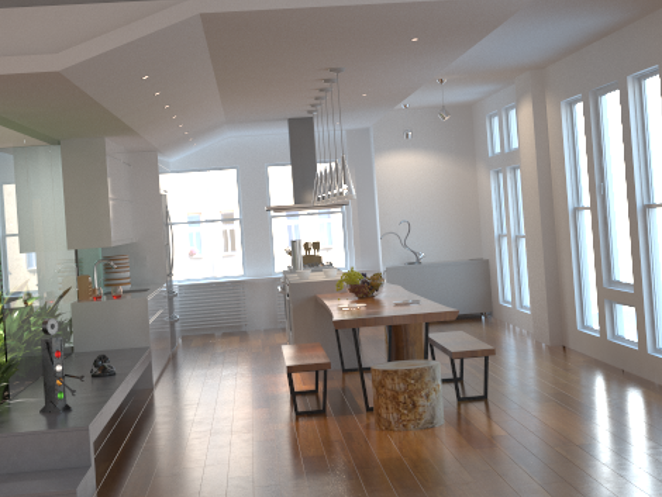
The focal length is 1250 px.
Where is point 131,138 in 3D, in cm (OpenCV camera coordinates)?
(-185, -102, 1164)

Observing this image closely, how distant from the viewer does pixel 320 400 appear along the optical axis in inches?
385

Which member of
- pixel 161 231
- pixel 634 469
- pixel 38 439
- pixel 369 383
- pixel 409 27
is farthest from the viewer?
pixel 161 231

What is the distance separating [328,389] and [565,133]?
10.9 ft

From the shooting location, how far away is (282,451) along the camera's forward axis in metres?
7.79

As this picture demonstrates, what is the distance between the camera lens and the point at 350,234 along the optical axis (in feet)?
54.1

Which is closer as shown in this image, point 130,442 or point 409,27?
point 409,27

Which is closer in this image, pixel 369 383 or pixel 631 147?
pixel 631 147

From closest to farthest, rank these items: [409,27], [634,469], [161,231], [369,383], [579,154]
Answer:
[634,469] → [409,27] → [369,383] → [579,154] → [161,231]

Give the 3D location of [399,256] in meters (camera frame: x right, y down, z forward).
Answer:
(0.88, 0.11, 15.99)

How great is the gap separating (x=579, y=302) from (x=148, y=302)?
3.95m

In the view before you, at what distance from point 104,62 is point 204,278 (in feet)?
32.2

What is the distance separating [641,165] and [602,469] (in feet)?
11.6

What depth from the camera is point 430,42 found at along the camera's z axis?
822 cm

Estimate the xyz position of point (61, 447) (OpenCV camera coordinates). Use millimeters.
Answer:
(-1472, 1082, 6963)

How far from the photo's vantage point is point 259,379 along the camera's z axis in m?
11.3

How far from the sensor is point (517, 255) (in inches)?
559

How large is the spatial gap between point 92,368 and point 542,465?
3.78 metres

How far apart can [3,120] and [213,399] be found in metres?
2.97

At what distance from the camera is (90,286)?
38.9 ft

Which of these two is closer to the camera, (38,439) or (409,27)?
(38,439)

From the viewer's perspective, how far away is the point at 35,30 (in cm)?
653

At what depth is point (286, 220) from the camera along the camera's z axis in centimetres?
1653
